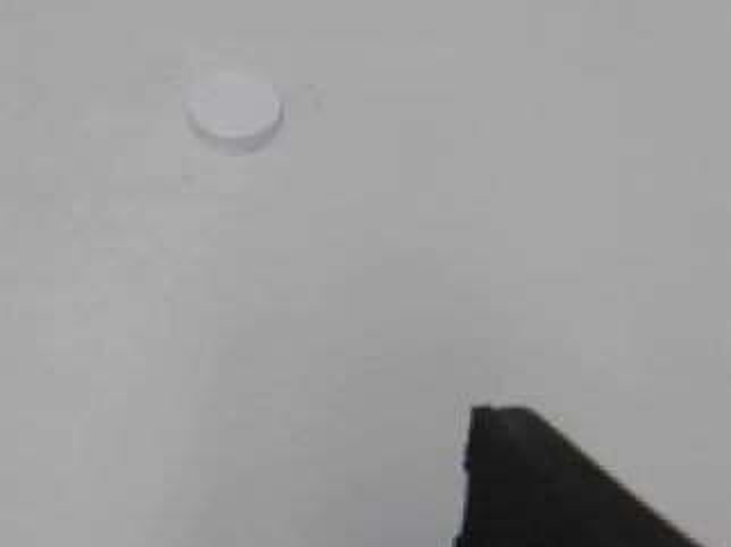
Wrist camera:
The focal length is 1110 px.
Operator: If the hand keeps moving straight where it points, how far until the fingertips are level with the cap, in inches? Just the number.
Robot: 13.7
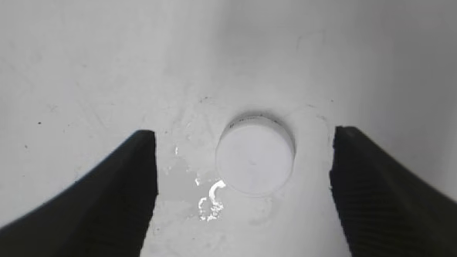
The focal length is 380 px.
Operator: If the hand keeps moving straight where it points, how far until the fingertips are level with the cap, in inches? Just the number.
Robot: 1.9
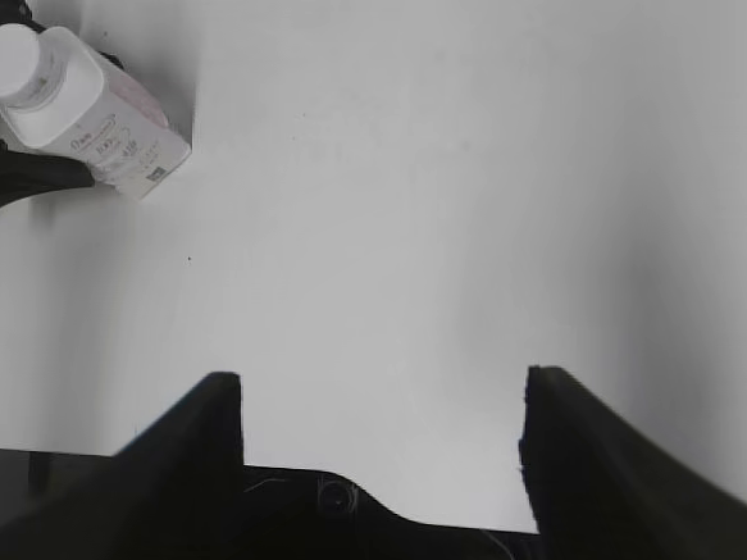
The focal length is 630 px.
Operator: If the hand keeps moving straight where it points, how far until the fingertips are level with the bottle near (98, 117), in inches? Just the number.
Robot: 9.6
